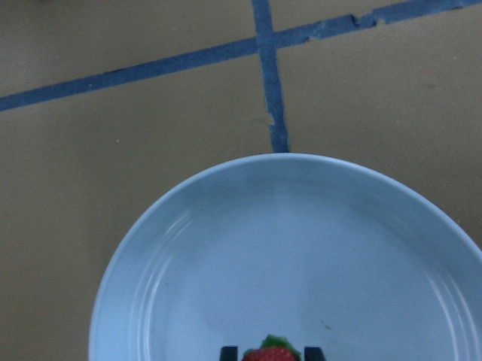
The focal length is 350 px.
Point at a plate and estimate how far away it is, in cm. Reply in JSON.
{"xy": [312, 250], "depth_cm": 17.8}
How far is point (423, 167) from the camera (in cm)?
17.2
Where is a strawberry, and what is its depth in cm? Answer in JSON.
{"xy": [276, 349], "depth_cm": 14.7}
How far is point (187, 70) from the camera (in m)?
0.203
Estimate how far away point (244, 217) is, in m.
0.185
